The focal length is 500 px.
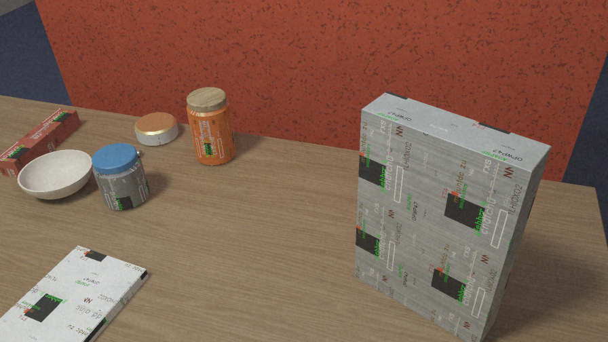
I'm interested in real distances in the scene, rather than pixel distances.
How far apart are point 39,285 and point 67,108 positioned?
564 millimetres

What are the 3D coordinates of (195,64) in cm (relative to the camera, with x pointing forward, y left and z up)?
(130.6, 28.4, 27.7)

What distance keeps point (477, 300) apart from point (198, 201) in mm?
494

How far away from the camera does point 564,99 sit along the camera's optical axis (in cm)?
106.1

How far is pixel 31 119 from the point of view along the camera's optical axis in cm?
112.2

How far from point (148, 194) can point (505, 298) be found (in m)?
0.60

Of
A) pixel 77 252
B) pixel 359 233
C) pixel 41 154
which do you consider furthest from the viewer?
pixel 41 154

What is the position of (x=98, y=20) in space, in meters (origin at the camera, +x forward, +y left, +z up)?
(1.318, 0.540, 0.397)

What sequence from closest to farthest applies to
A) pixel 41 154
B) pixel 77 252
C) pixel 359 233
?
1. pixel 359 233
2. pixel 77 252
3. pixel 41 154

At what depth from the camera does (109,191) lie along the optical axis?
32.84 inches

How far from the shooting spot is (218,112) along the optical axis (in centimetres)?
89.5

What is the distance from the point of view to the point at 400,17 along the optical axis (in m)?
1.07

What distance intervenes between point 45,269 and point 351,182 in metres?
0.52

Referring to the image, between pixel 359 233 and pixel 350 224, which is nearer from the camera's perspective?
pixel 359 233

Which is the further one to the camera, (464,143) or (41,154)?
(41,154)

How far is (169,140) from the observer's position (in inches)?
40.31

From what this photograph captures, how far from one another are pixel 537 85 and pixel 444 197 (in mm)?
652

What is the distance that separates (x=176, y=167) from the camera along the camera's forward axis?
0.96 metres

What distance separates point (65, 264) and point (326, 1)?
739 millimetres

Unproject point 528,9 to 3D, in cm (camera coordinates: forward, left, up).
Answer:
(97.9, -43.8, 31.5)

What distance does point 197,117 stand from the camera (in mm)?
892

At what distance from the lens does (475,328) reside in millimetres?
617

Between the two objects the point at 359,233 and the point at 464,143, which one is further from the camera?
the point at 359,233
